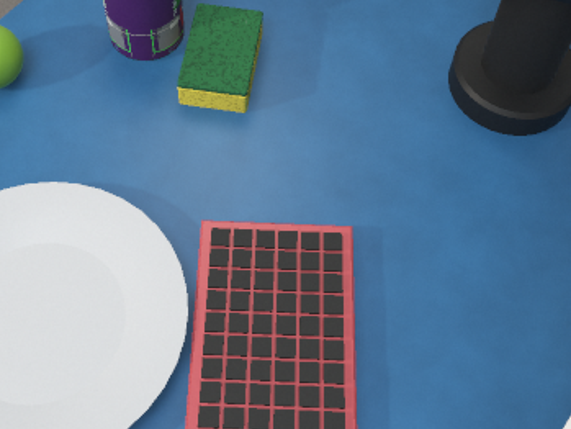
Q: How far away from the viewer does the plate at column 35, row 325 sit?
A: approx. 73.9 cm
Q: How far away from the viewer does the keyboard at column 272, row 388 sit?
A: approx. 71.3 cm
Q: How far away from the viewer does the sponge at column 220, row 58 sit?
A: approx. 84.0 cm
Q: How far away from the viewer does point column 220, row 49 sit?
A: approx. 84.4 cm
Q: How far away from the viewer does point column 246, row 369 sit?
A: approx. 71.6 cm
